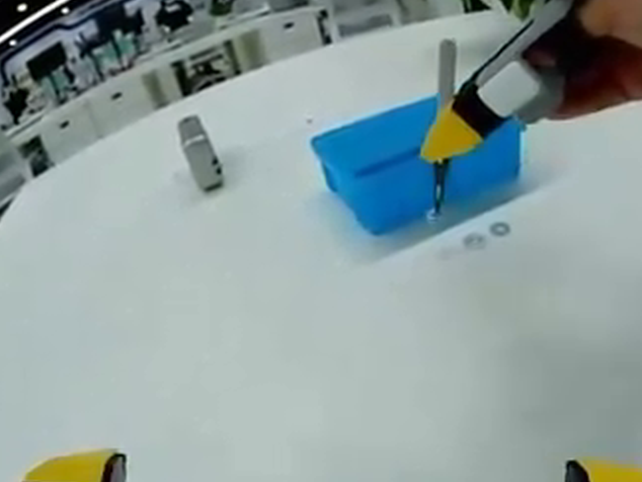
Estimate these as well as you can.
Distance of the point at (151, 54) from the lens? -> 425.7 cm
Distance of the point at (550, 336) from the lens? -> 20.8 cm
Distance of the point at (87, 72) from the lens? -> 443.7 cm
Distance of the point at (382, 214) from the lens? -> 31.3 cm
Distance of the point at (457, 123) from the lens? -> 21.4 cm
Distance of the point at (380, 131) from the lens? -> 39.7 cm
